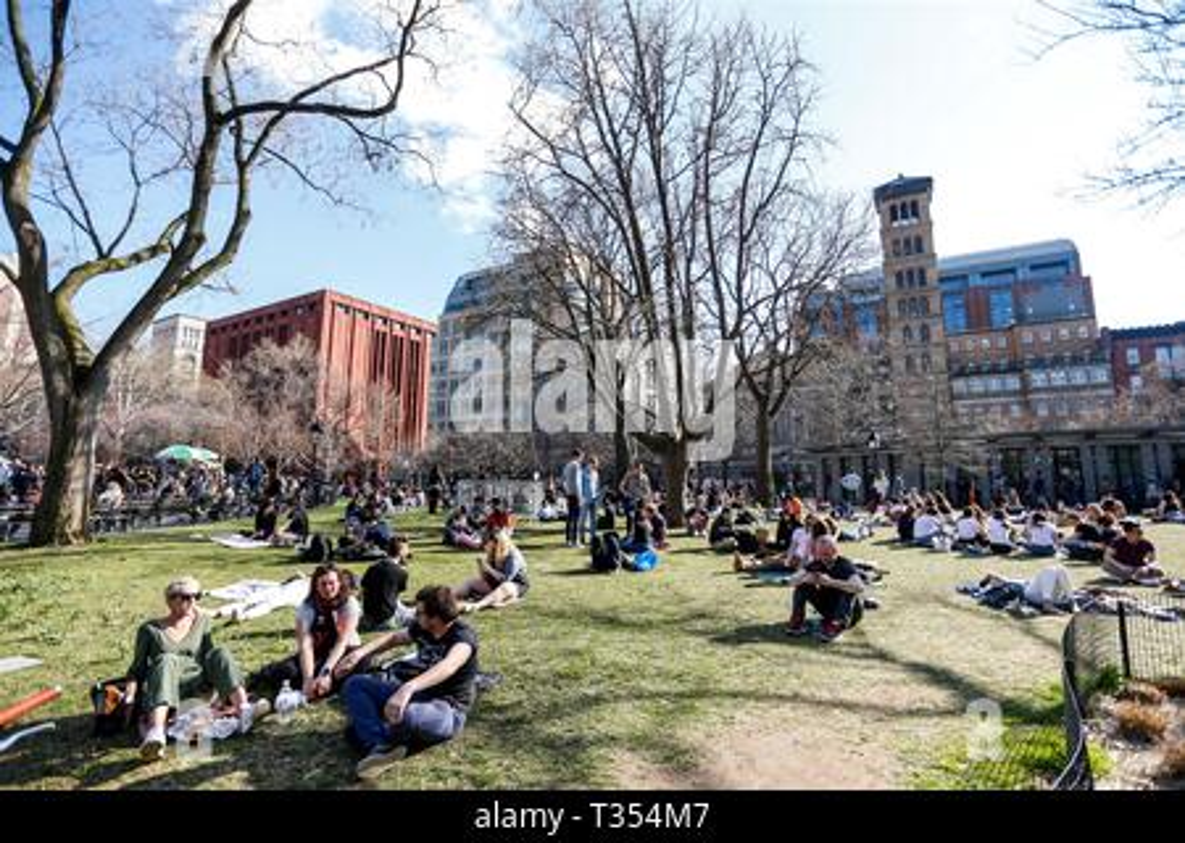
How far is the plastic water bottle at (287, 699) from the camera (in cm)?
479.3
